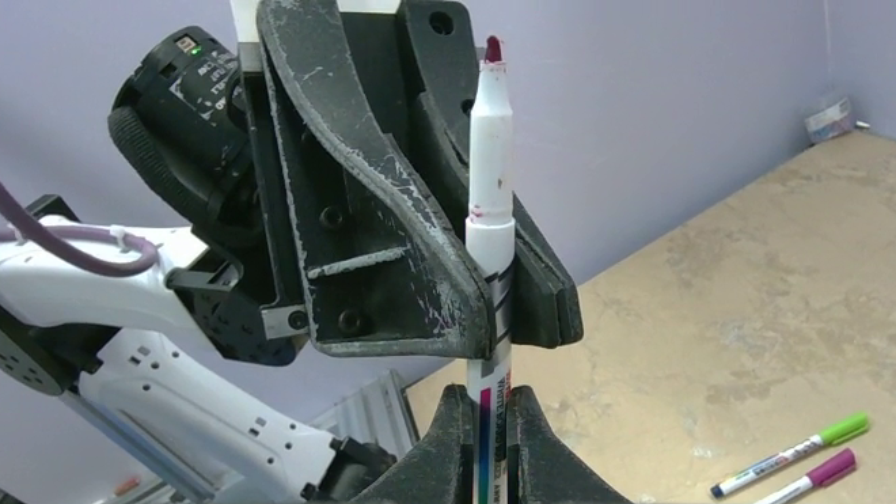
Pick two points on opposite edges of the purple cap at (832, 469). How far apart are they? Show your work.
Real size ≈ 4.0 cm
Edge pixels: (811, 483), (854, 456)
Size in pixels = √((854 − 811)² + (483 − 456)²) = 51 px
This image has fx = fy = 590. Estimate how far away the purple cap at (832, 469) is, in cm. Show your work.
Depth = focal length × real size / size in pixels = 590 × 4.0 / 51 = 46.3 cm
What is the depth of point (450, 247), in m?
0.116
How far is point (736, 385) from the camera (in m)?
0.570
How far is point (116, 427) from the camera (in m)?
0.678
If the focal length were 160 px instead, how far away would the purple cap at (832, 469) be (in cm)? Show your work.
Depth = focal length × real size / size in pixels = 160 × 4.0 / 51 = 12.5 cm
